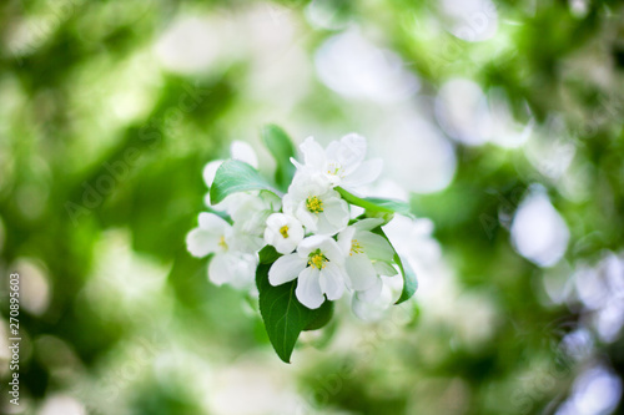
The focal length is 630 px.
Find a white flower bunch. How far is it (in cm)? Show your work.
Location: (298, 233)
Edges: (206, 178), (411, 293)
Span in pixels = √((411 − 206)² + (293 − 178)²) = 235 px
Actual span ≈ 10.6 cm
Depth = focal length × actual span ÷ span in pixels = 630 × 10.6 ÷ 235 = 28.4 cm
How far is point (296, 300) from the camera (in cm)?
29.0
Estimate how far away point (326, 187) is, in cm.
28.1
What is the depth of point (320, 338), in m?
0.370
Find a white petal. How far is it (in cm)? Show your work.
Location: (310, 288)
Edges: (307, 268), (312, 308)
Span in pixels = √((312 − 307)² + (308 − 268)²) = 40 px
Actual span ≈ 1.8 cm
Depth = focal length × actual span ÷ span in pixels = 630 × 1.8 ÷ 40 = 28.4 cm
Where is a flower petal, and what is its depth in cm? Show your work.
Location: (363, 173)
Edges: (342, 186), (382, 162)
Span in pixels = √((382 − 342)² + (186 − 162)²) = 47 px
Actual span ≈ 2.2 cm
Depth = focal length × actual span ÷ span in pixels = 630 × 2.2 ÷ 47 = 29.5 cm
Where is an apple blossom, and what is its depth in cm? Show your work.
Location: (312, 271)
Edges: (268, 276), (342, 267)
Span in pixels = √((342 − 268)² + (276 − 267)²) = 75 px
Actual span ≈ 3.3 cm
Depth = focal length × actual span ÷ span in pixels = 630 × 3.3 ÷ 75 = 27.7 cm
